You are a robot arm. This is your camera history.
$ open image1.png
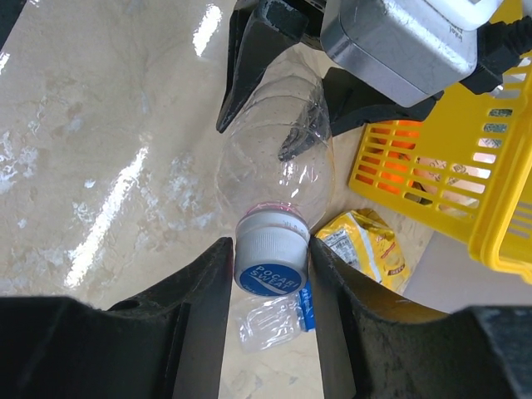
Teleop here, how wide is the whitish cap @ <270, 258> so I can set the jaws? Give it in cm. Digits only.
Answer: 2.9
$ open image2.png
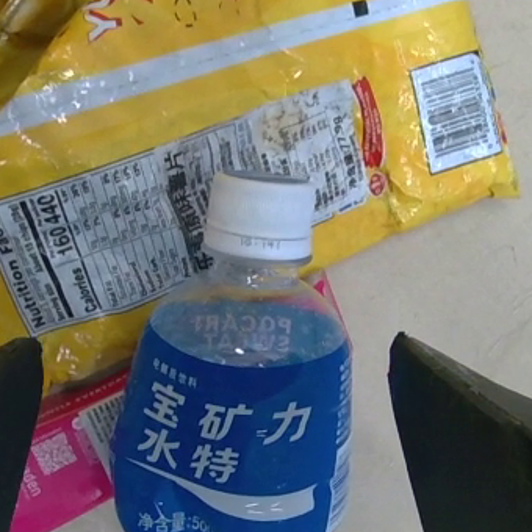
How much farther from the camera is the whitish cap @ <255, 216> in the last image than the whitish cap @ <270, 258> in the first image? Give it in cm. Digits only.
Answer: 4.3
